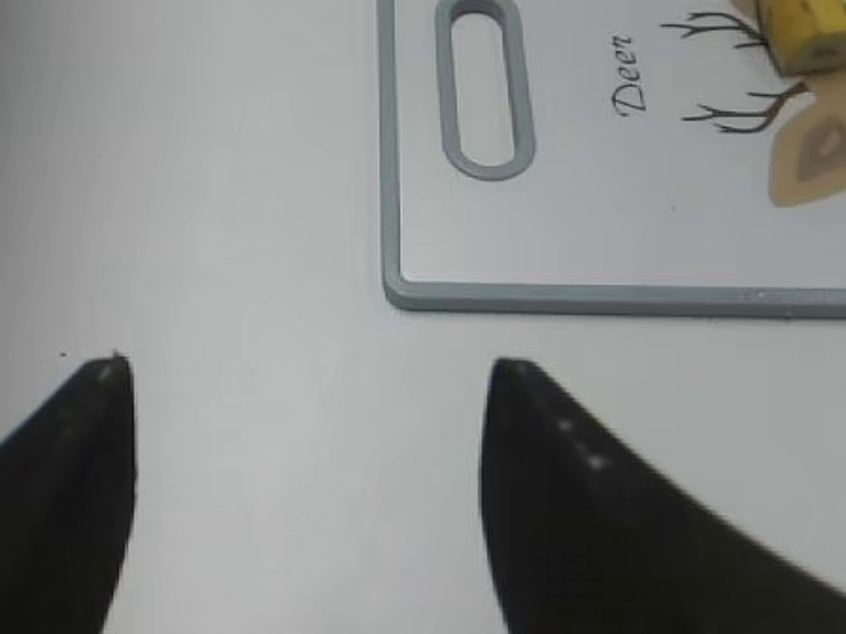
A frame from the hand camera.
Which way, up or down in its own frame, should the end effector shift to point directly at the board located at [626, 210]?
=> down
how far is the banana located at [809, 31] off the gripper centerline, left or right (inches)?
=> right: 8.5 inches
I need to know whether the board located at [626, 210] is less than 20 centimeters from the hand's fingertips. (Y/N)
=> N
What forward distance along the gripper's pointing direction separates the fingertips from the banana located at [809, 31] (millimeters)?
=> about 293 millimeters
